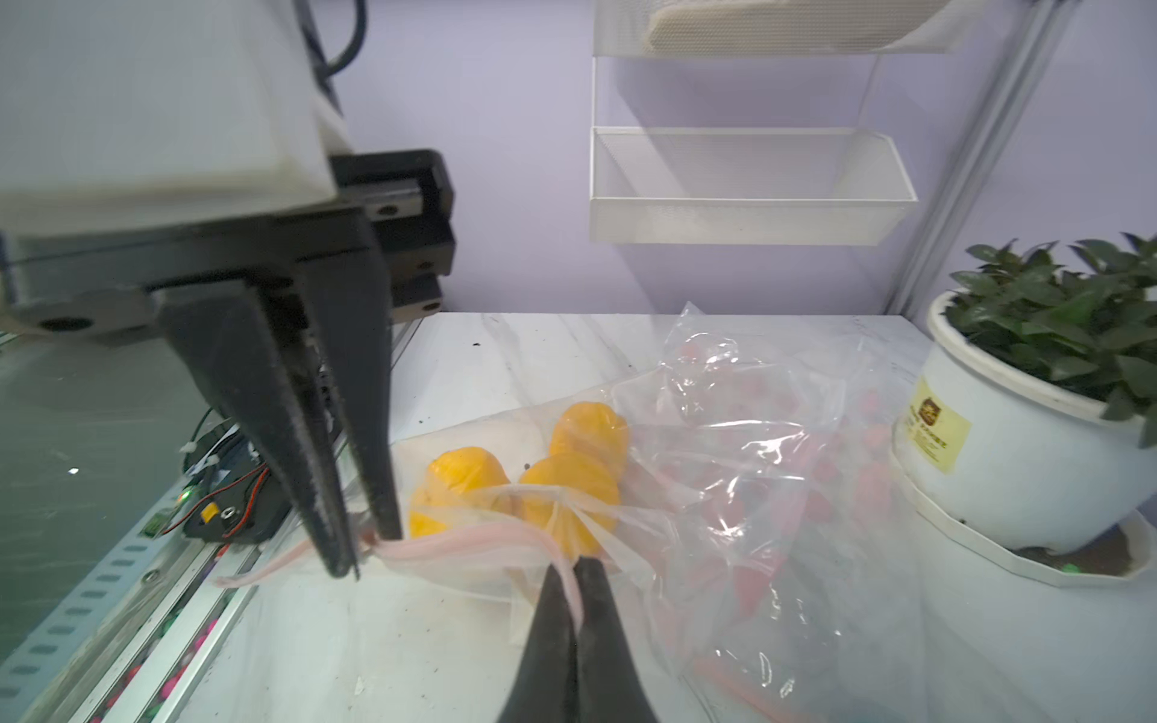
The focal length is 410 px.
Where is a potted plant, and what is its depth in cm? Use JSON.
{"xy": [1026, 445], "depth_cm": 27.0}
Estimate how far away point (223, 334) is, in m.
0.096
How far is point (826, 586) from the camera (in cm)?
29.7
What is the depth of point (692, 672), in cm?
25.6
